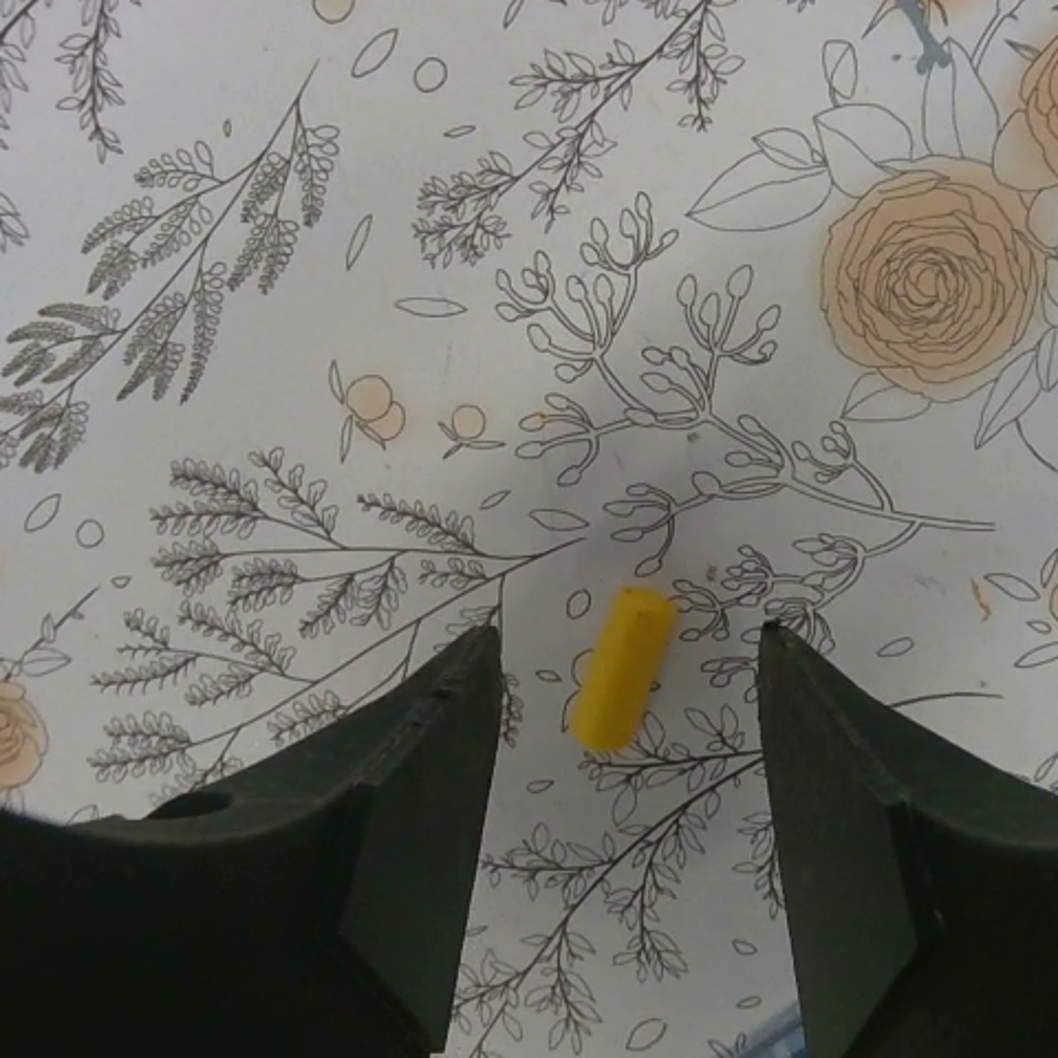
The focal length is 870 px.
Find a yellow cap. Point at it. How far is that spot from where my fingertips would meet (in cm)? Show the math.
Where the fingertips would meet: pixel (629, 650), depth ≈ 14.9 cm
Yellow cap: pixel (624, 666), depth ≈ 16.7 cm
Ahead = object depth - fingertip depth = 16.7 - 14.9 = 1.8 cm
Right of the fingertips ≈ -0.1 cm
Down from the fingertips ≈ 0.5 cm
Distance = √(ahead² + right² + down²) = √(1.8² + (-0.1)² + 0.5²) = 1.9 cm
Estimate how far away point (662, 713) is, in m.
0.173
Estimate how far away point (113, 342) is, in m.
0.174
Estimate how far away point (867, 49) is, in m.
0.150
